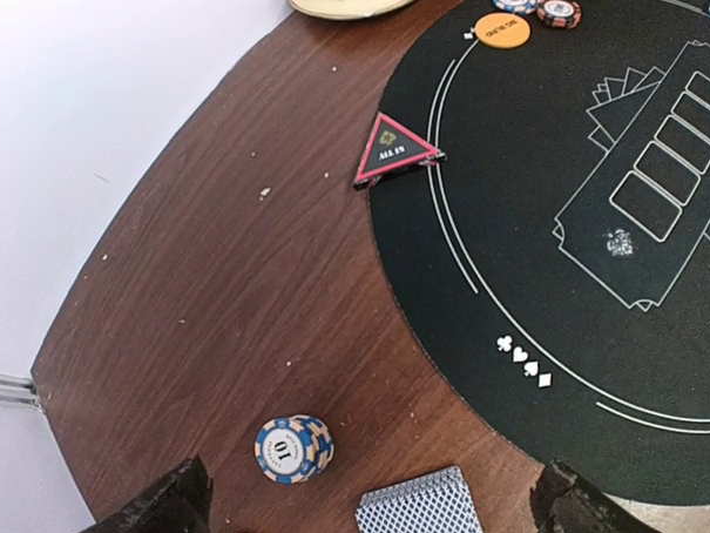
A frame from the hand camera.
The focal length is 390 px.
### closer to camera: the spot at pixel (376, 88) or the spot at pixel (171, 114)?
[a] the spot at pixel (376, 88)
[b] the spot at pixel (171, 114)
[a] the spot at pixel (376, 88)

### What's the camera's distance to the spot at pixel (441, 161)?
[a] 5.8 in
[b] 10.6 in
[b] 10.6 in

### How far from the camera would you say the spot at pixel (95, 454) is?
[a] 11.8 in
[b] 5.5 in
[a] 11.8 in

